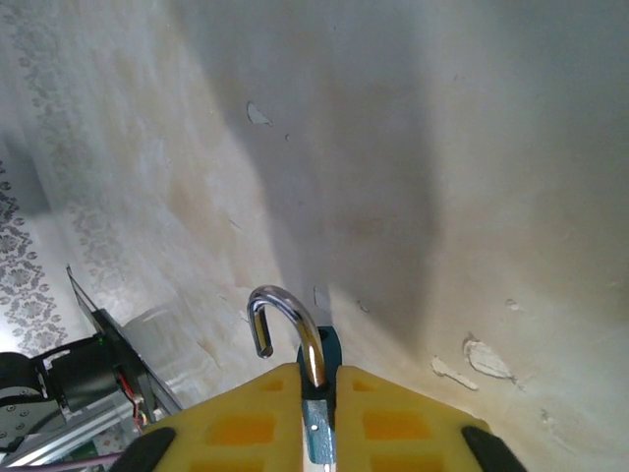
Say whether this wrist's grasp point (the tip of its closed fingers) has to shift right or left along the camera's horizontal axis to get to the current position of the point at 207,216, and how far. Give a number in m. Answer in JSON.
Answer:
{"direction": "left", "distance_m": 0.042}

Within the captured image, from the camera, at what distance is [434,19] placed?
2.41 inches

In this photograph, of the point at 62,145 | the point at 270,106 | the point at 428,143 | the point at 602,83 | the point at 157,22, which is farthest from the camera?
the point at 62,145

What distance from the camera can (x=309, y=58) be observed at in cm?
8.4

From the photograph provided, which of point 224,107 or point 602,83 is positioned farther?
point 224,107

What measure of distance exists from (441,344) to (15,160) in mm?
749

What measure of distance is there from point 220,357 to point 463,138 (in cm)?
16.5

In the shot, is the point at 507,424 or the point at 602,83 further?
the point at 507,424

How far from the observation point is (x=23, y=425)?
1.190 ft

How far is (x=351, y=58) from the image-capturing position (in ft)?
0.249

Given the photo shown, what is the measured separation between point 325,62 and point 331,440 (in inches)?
3.46

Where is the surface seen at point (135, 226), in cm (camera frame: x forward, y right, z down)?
(23.9, -11.2, -0.8)

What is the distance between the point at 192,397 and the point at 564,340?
0.833 ft

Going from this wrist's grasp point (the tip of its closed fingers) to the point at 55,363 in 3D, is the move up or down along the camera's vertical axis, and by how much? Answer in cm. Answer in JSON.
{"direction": "down", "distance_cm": 9.5}

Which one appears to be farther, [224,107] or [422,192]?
[224,107]

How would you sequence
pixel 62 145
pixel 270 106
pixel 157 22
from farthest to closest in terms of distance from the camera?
pixel 62 145 > pixel 157 22 > pixel 270 106

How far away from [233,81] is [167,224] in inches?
4.03

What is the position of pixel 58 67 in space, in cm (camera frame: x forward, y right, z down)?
(26.9, -18.0, -12.2)

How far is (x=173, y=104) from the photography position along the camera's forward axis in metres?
0.144

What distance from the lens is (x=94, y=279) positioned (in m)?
0.462

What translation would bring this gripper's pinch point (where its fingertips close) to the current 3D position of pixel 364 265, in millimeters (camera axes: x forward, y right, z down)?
(-2, 11, -29)

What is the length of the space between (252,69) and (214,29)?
0.066ft

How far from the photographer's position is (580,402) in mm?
62

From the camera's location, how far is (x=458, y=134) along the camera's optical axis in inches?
2.52

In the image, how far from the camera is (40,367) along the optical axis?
1.320 feet

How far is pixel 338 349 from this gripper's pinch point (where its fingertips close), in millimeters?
13

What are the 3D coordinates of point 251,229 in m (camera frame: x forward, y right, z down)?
(0.127, -0.021, -0.003)
